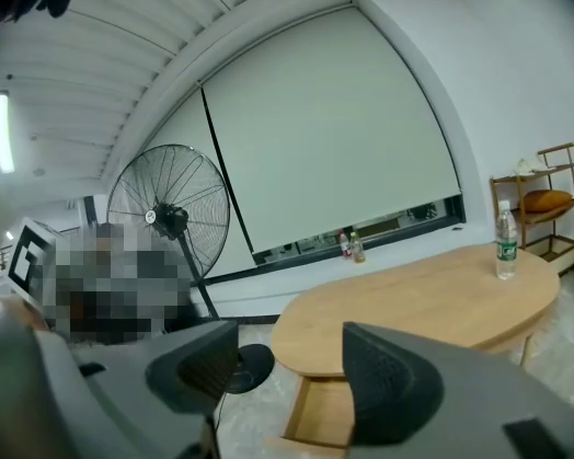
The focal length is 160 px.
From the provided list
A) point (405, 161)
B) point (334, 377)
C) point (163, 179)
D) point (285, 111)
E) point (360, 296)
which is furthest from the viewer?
point (285, 111)

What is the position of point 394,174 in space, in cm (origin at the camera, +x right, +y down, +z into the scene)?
(75.4, -39.4, 103.1)

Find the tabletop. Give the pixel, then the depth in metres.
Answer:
[423, 291], 0.440 metres

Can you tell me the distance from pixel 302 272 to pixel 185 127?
77.51 inches

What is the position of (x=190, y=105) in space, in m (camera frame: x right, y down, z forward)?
(-1.073, -1.409, 1.485)

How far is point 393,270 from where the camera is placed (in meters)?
0.675

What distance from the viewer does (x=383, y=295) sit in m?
0.526

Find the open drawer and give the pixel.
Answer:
(325, 414)

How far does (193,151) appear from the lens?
74.9 centimetres

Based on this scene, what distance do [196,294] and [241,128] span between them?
1.776m

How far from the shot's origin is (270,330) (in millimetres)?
1254

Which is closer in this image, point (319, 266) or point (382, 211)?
point (382, 211)

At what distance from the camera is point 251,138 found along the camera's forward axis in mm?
1322

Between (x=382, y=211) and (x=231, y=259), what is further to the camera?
(x=231, y=259)

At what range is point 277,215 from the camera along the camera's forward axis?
135.7cm

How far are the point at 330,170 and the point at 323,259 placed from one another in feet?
2.415

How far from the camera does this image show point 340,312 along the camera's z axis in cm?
52.8

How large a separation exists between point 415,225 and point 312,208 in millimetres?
924

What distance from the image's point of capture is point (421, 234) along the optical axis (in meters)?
1.100
